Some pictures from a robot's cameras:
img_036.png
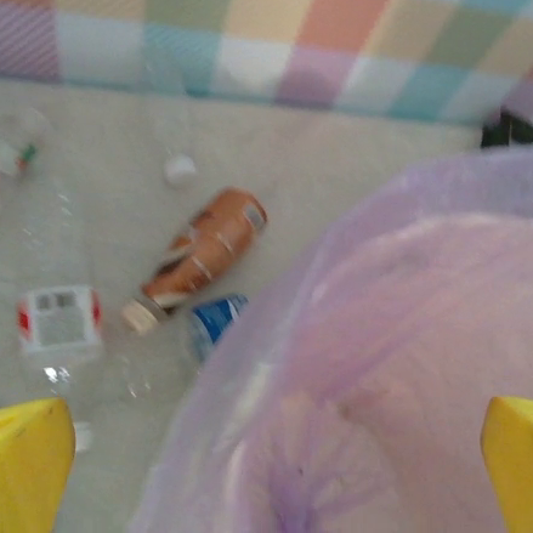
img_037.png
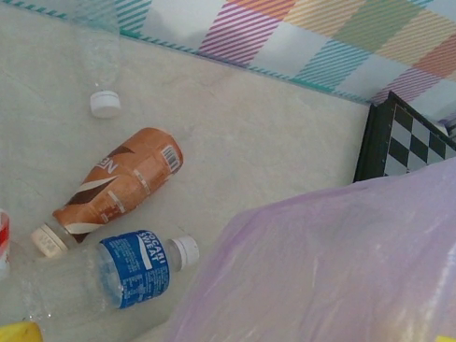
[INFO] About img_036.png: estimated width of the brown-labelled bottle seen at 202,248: 2.1 inches
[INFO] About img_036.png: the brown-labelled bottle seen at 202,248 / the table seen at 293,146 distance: 8.8 inches
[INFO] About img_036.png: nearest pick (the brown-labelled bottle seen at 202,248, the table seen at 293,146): The brown-labelled bottle
